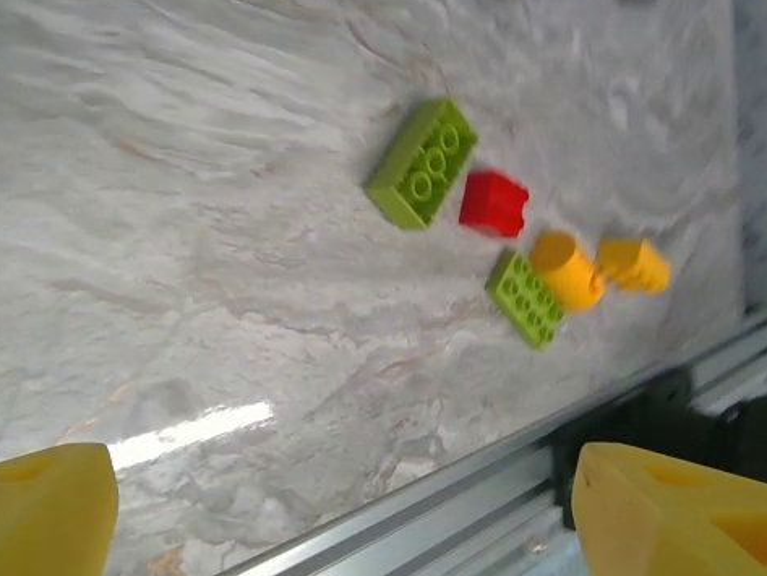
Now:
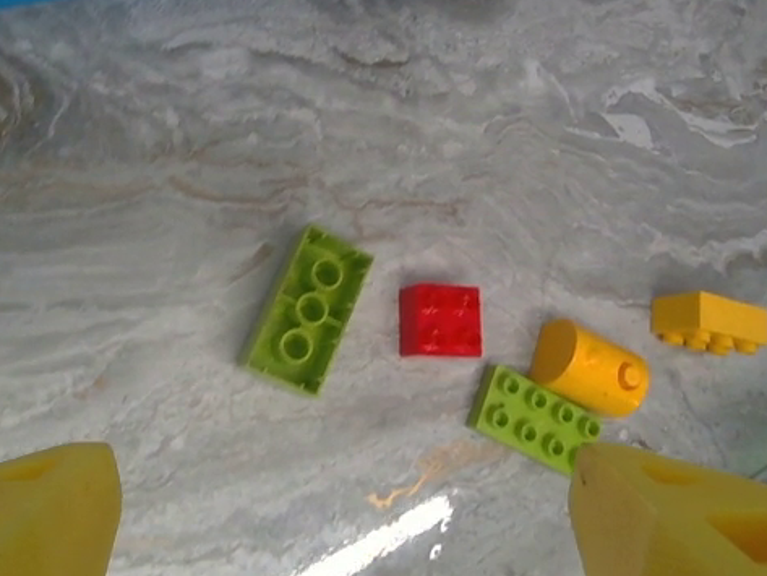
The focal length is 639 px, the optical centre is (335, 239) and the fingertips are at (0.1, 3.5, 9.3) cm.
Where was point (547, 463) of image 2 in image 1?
[526, 331]
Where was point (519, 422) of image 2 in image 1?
[520, 297]
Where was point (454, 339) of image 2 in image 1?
[505, 223]
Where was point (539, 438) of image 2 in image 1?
[528, 312]
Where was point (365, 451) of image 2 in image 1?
[424, 286]
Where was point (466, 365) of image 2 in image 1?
[496, 244]
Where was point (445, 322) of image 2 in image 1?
[503, 208]
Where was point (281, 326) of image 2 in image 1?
[414, 168]
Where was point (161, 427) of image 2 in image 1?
[304, 219]
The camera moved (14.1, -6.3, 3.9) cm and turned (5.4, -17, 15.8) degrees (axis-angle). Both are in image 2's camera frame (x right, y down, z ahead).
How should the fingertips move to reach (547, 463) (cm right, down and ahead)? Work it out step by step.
In image 1: (526, 331)
Lens distortion: small
With the camera's turn undone = (526, 331) rotated by (-5.4, 17, -15.8) degrees = (795, 318)
Parallax in x = 795 - 547 = 248 px
Pixels from centre = 795 - 335 = 460 px
Depth = (focal length * move right - pixels from centre * move ahead) / parallax = (639 * 14.1 - 460 * 3.9) / 248 = (9009.9 - 1794) / 248 = 7215.9 / 248 = 29.1 cm
Right of the camera = (x - centre x) * depth / focal length = (547 - 335) * 29.1 / 639 = 9.7 cm
Down from the camera = (y - centre y) * depth / focal length = (463 - 239) * 29.1 / 639 = 10.2 cm
Offset = (right, down, depth) - fingertips = (9.7, 10.2, 29.1) - (0.1, 3.5, 9.3) = (9.6, 6.7, 19.8) cm
If I closed now, would that point be between the fingertips? no
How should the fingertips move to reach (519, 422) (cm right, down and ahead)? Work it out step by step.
In image 1: (520, 297)
Lens distortion: small
With the camera's turn undone = (520, 297) rotated by (-5.4, 17, -15.8) degrees = (773, 281)
Parallax in x = 773 - 519 = 254 px
Pixels from centre = 773 - 335 = 438 px
Depth = (focal length * move right - pixels from centre * move ahead) / parallax = (639 * 14.1 - 438 * 3.9) / 254 = (9009.9 - 1708.2) / 254 = 7301.7 / 254 = 28.7 cm
Right of the camera = (x - centre x) * depth / focal length = (519 - 335) * 28.7 / 639 = 8.3 cm
Down from the camera = (y - centre y) * depth / focal length = (422 - 239) * 28.7 / 639 = 8.2 cm
Offset = (right, down, depth) - fingertips = (8.3, 8.2, 28.7) - (0.1, 3.5, 9.3) = (8.2, 4.7, 19.4) cm
If I closed now, would that point be between the fingertips? no
